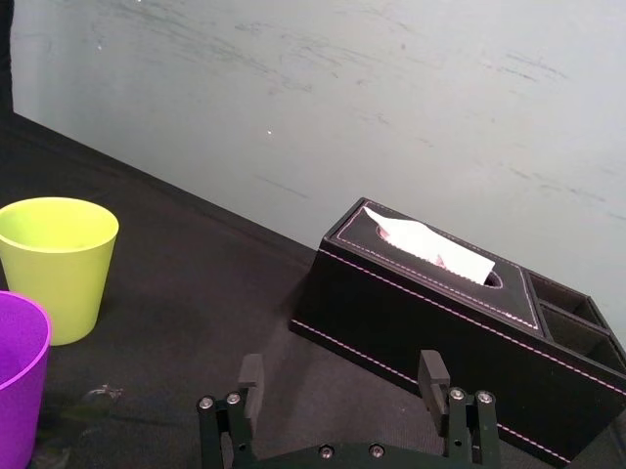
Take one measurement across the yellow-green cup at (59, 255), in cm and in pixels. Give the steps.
Actual span ≈ 9.6 cm
Opposite edges: (59, 197), (59, 344)
Span in pixels = 344 − 197 = 147 px
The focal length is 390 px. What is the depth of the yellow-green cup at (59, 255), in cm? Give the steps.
Distance = focal length × actual span / span in pixels = 390 × 9.6 / 147 = 25.5 cm
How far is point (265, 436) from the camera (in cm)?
24.3
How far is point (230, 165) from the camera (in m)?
0.77
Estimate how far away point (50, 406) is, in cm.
21.7
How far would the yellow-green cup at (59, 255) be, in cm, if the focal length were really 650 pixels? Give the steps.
Distance = focal length × actual span / span in pixels = 650 × 9.6 / 147 = 42.4 cm
